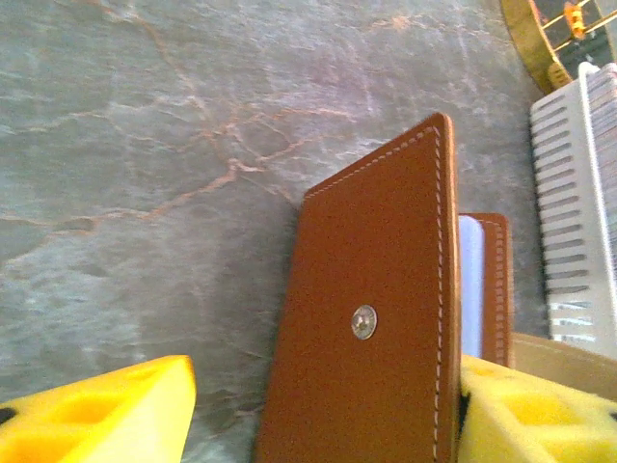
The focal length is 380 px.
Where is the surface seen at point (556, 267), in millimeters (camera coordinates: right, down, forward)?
(163, 23, 243)

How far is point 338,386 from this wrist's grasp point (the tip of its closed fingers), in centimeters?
1.1

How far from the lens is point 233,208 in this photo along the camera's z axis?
144mm

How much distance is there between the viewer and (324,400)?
10.2cm

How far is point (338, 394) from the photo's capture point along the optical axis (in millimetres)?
98

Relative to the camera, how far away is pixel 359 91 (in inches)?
7.65

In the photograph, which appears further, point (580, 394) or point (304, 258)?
point (304, 258)

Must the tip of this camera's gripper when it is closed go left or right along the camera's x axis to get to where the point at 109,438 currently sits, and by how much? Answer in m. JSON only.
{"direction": "left", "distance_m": 0.032}

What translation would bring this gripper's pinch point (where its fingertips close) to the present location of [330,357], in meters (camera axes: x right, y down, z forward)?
(0.006, 0.000, 0.012)

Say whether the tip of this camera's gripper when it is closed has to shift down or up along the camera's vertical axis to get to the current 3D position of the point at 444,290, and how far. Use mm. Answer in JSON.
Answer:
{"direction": "up", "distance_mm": 22}

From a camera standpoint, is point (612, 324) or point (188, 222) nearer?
point (188, 222)

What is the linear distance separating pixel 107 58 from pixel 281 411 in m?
0.132

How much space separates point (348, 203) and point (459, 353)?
58 millimetres

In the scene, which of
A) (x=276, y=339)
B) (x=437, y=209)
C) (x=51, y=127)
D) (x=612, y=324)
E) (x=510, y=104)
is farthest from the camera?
(x=510, y=104)

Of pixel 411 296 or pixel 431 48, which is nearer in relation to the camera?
pixel 411 296

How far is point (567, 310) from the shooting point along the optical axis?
23.2cm

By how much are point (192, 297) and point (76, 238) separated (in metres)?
0.040

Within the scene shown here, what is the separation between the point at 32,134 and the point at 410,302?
119 mm

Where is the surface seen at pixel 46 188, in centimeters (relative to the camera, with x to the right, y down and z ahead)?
(-7.7, -1.3, 11.3)

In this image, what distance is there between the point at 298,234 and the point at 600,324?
0.189m

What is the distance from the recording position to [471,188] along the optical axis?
0.229m

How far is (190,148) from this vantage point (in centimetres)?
14.0

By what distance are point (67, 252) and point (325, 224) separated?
0.080 metres

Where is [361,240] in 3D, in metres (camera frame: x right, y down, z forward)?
(0.016, 0.002, 0.109)

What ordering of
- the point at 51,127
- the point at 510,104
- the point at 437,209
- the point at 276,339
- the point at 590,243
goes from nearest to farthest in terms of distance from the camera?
the point at 437,209 → the point at 51,127 → the point at 276,339 → the point at 590,243 → the point at 510,104

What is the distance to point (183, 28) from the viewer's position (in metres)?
0.149

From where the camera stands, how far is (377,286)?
97mm
